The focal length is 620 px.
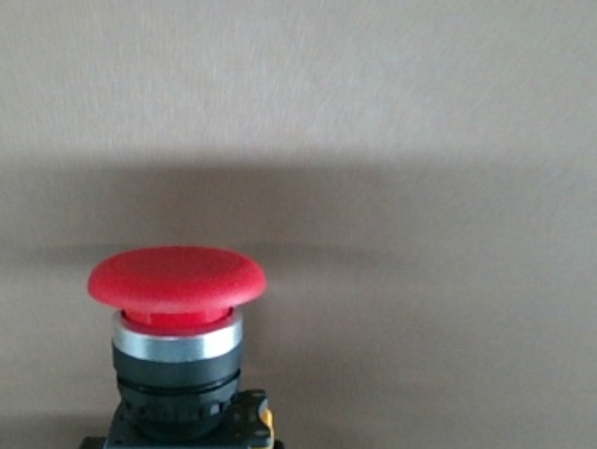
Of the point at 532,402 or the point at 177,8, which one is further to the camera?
the point at 532,402

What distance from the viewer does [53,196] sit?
0.529 ft

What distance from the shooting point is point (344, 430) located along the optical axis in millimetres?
175

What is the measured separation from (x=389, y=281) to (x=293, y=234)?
0.029 metres

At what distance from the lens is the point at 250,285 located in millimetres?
134

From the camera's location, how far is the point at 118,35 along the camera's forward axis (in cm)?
15.8

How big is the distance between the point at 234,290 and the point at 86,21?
0.083m

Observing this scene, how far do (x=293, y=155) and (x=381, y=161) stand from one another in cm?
2.3

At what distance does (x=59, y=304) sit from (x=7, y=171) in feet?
0.129

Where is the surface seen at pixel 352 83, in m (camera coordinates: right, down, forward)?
(0.014, -0.036, 0.165)

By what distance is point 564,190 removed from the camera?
0.172 m

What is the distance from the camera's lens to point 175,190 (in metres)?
0.164

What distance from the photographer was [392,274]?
0.171 meters

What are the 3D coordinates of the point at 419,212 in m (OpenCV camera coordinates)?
(0.032, -0.003, 0.170)

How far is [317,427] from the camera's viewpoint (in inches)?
6.87

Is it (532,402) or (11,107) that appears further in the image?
(532,402)

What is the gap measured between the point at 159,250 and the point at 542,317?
10.6cm

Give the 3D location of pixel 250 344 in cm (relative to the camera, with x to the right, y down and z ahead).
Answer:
(-1.3, 3.4, 17.0)

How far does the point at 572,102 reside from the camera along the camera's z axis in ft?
0.557

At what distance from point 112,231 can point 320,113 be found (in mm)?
64
